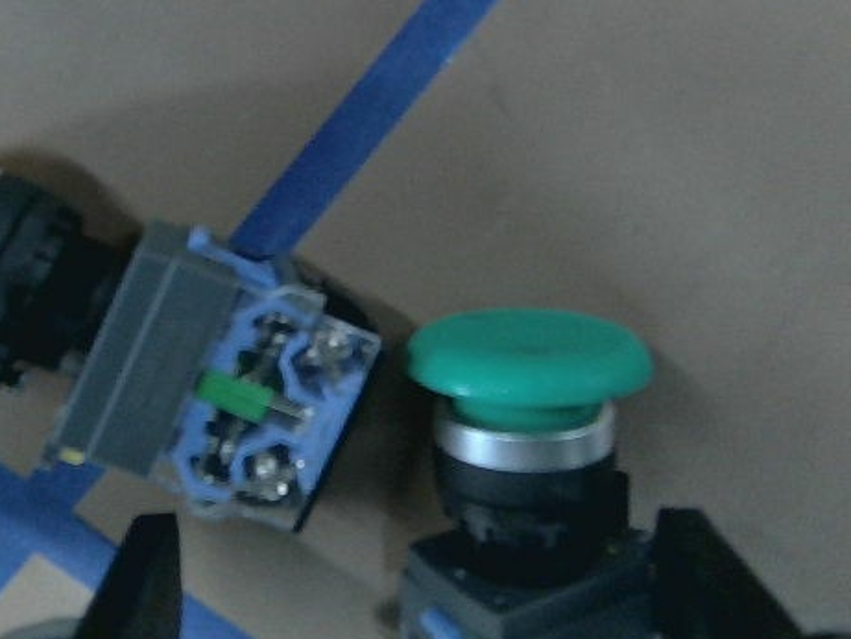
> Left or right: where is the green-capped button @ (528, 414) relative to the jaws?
right
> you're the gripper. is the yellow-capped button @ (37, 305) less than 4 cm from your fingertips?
no
